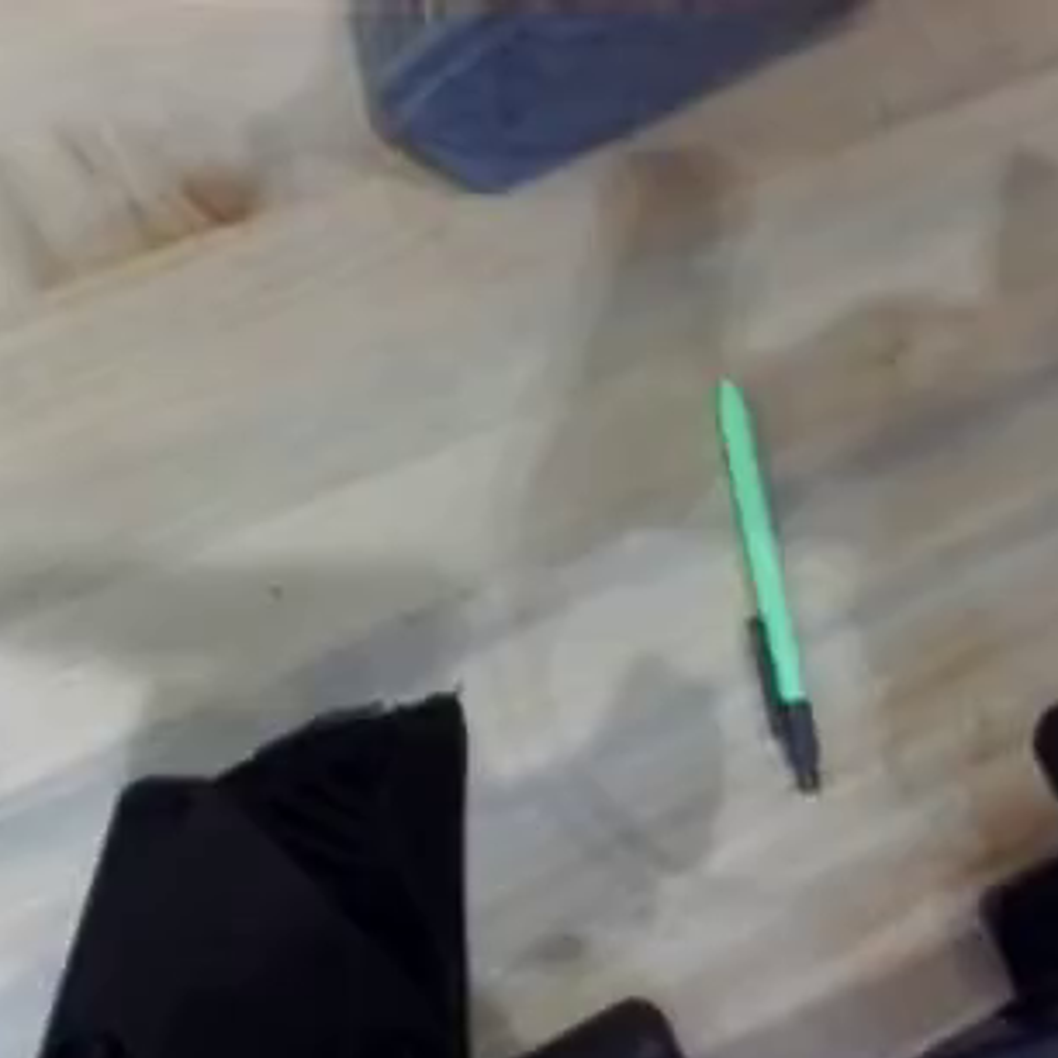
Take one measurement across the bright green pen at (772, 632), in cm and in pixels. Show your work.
Physical size ≈ 14.2 cm
Endpoints: (722, 385), (804, 789)
Size in the image = sqrt((804 - 722)^2 + (789 - 385)^2) = 412 px
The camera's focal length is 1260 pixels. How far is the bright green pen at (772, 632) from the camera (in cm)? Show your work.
Depth = focal length * physical size / size in the image = 1260 * 14.2 / 412 = 43.4 cm
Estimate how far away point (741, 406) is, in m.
0.433
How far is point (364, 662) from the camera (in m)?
0.406
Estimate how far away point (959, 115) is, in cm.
46.1
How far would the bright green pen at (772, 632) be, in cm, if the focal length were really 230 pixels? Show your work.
Depth = focal length * physical size / size in the image = 230 * 14.2 / 412 = 7.9 cm
